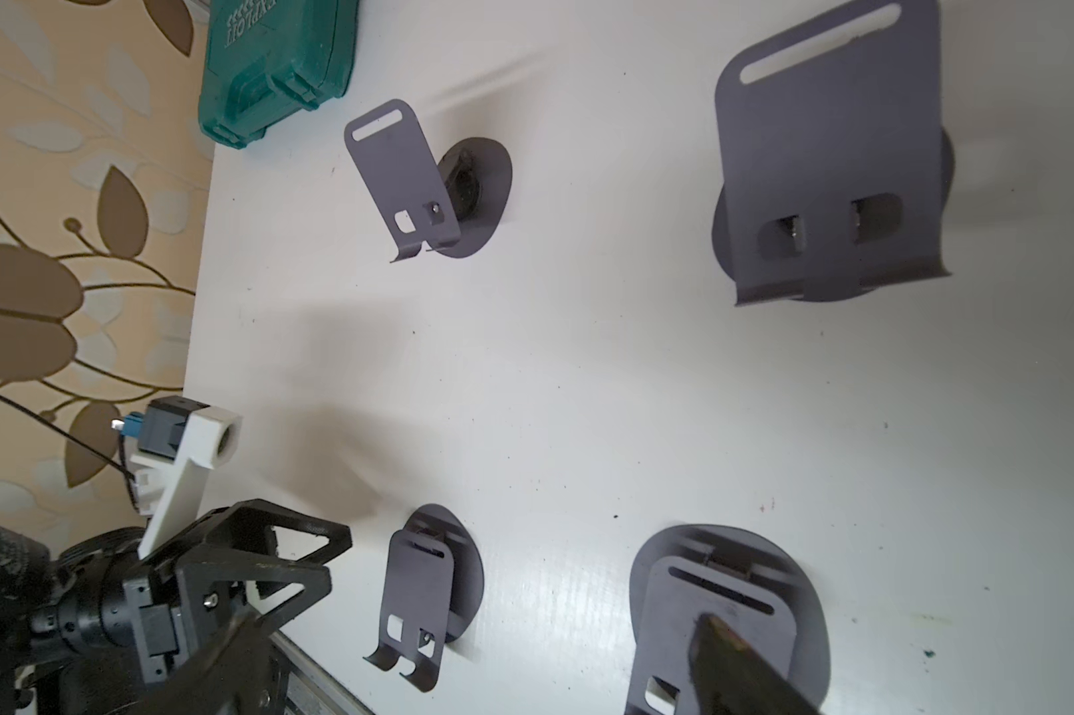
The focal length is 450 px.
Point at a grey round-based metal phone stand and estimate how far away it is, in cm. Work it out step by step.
Position in the image: (433, 579)
Opposite edges: (383, 588), (478, 608)
Size in pixels = sqrt((478 - 383)^2 + (608 - 588)^2) = 97 px
Real size ≈ 6.9 cm
Depth = focal length * real size / size in pixels = 450 * 6.9 / 97 = 32.0 cm
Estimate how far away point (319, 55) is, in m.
0.408
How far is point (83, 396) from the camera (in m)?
0.611
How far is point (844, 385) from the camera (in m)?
0.191
